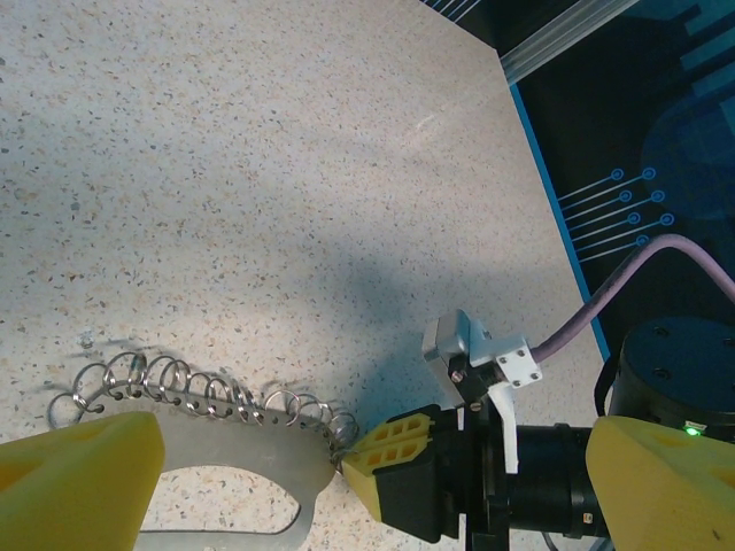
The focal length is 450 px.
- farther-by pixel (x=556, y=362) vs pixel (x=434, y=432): 28 cm
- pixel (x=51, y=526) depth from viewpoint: 6 cm
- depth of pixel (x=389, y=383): 35 cm
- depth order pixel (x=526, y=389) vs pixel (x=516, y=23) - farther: pixel (x=516, y=23)
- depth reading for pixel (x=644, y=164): 66 cm
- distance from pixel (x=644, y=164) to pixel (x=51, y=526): 78 cm
